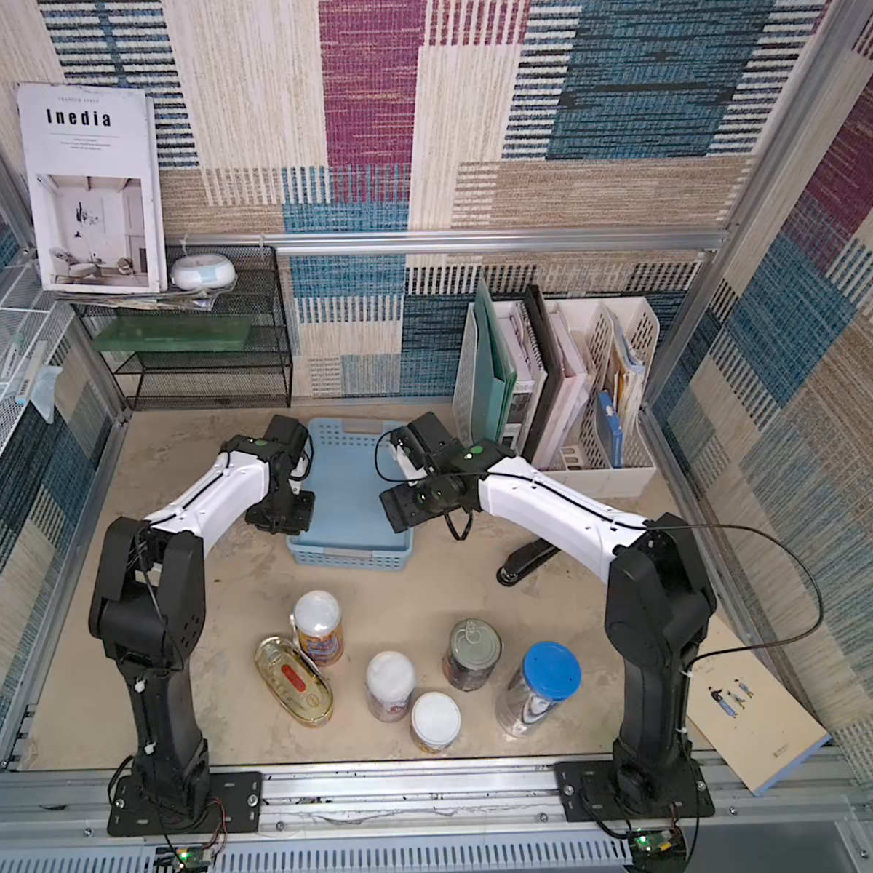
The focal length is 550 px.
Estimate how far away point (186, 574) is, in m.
0.548
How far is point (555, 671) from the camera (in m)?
0.665
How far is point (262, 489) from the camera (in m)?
0.684
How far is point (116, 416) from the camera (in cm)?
125.4
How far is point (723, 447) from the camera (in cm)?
102.7
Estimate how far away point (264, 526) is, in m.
0.860
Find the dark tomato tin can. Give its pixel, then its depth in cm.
(475, 648), 78.4 cm
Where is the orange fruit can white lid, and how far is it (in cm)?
(436, 716), 75.9 cm
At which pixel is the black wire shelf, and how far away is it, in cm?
(210, 340), 95.7 cm
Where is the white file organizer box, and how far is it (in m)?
(571, 379), 0.838 m
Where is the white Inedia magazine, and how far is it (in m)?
(99, 209), 0.794 m
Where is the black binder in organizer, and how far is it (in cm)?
(537, 305), 93.9 cm
